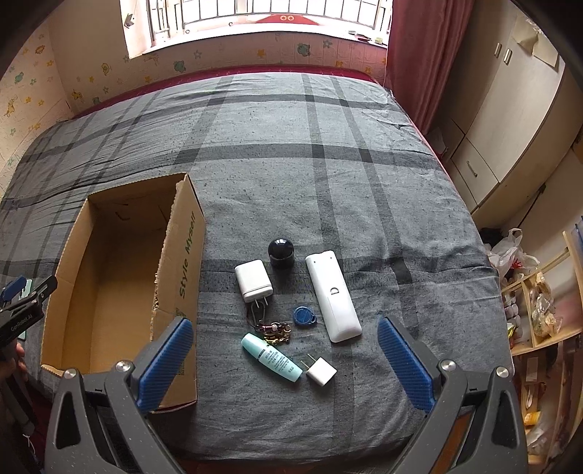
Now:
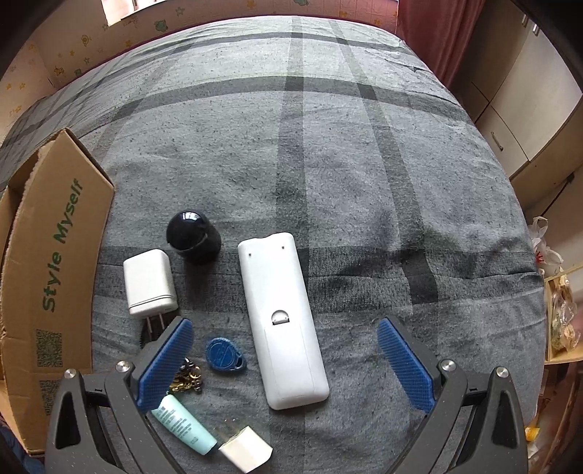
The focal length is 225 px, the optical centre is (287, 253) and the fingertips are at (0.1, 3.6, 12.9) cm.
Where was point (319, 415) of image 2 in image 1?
[358, 345]
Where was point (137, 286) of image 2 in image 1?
[249, 280]
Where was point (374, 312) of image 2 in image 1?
[378, 288]
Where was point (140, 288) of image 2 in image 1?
[251, 282]
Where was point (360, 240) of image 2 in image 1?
[368, 253]
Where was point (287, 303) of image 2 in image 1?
[337, 285]
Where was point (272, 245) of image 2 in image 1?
[325, 257]
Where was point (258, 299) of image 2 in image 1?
[322, 283]
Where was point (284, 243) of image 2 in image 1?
[331, 255]
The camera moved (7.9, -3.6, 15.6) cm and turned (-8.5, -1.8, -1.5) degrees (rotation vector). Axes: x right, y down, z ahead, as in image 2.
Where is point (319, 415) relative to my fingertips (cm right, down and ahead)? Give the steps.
Same point in image 1: (358, 345)
Lens distortion: too large to triangulate
Depth ≈ 13.6 cm
Right of the camera ≈ 2.4 cm
Down from the camera ≈ 12.2 cm
From the fingertips = (right, down, depth) - fingertips = (2.4, 12.2, 13.6) - (0.1, 3.6, 12.9) = (2.3, 8.6, 0.7) cm
Would closing now pinch that exact spot? no
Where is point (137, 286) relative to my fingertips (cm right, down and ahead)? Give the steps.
Same point in image 1: (249, 280)
Lens distortion: too large to triangulate
Depth ≈ 15.0 cm
Right of the camera ≈ -12.0 cm
Down from the camera ≈ 2.6 cm
From the fingertips = (right, down, depth) - fingertips = (-12.0, 2.6, 15.0) - (0.1, 3.6, 12.9) = (-12.1, -1.0, 2.1) cm
Would closing now pinch that exact spot? no
